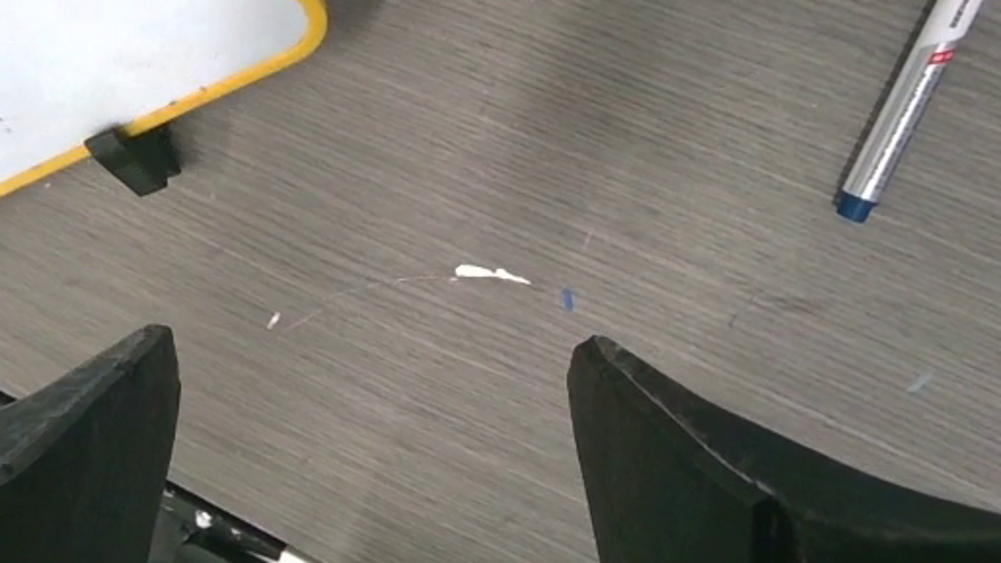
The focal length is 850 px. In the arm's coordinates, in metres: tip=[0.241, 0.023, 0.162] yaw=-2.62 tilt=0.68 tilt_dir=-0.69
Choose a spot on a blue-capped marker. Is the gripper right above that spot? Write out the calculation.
Blue-capped marker: pixel (945, 14)
Where the gripper would land: (501, 198)
Gap right in the image: about 0.125 m
Gap up in the image: about 0.061 m
Image right, in the arm's axes = (cos(yaw), sin(yaw)) = (cos(-2.62), sin(-2.62)) = (-0.867, -0.498)
Image up, in the arm's axes = (-sin(yaw), cos(yaw)) = (0.498, -0.867)
Move = gap right * image right + gap up * image up = 0.125 * (-0.867, -0.498) + 0.061 * (0.498, -0.867) = (-0.078, -0.115) m
New position = tip + move = (0.241, 0.023) + (-0.078, -0.115) = (0.163, -0.092) m
Distance to move = sqrt((-0.078)^2 + (-0.115)^2) = 0.139 m
Lined up (within 0.02 m)? 0.139 >= 0.02, so no
